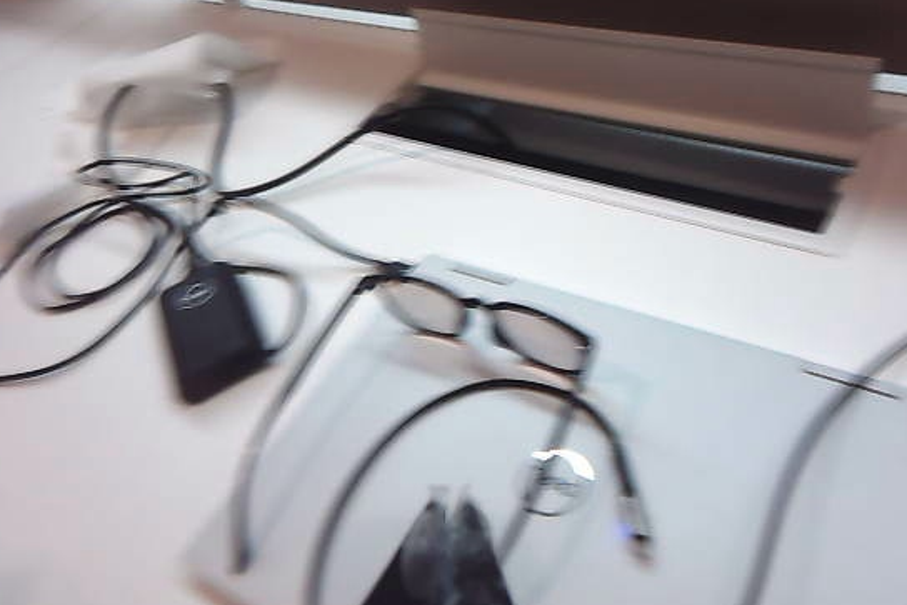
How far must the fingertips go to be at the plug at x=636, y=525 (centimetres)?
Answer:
25.9
